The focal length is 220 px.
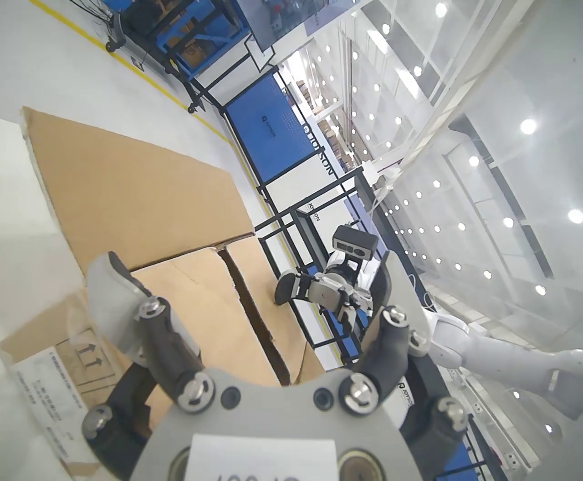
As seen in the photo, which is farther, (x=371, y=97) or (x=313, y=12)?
(x=371, y=97)

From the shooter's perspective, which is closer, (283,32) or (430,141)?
(283,32)

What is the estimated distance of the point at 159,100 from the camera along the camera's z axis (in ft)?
6.455

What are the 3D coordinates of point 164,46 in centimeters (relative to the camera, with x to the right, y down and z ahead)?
(-126.9, -219.3, 226.2)

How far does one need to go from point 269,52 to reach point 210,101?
112.8 cm

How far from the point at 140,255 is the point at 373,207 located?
2.919ft

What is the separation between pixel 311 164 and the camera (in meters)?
3.146

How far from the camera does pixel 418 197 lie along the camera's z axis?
494.4 cm

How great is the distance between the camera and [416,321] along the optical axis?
0.084 m

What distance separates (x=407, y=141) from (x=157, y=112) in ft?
15.563

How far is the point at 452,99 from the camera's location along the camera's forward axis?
11.685ft

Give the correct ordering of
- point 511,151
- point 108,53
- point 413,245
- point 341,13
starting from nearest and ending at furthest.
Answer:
point 108,53 → point 341,13 → point 511,151 → point 413,245

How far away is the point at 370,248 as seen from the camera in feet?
1.076

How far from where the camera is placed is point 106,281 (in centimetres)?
8.2

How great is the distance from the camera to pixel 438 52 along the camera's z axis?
3.345 metres

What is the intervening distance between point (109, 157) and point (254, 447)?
0.703 feet

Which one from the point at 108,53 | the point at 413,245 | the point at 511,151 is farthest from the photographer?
the point at 413,245

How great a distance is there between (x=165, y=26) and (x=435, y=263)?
6.517 metres

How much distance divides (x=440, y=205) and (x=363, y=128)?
7.978ft

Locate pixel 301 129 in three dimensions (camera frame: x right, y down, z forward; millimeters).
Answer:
(339, -1687, 3160)

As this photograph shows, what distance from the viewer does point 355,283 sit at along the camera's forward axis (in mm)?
403

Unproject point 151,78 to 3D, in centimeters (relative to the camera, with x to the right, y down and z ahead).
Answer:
(-123.3, -161.2, 200.8)

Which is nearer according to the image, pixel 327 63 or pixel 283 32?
pixel 283 32
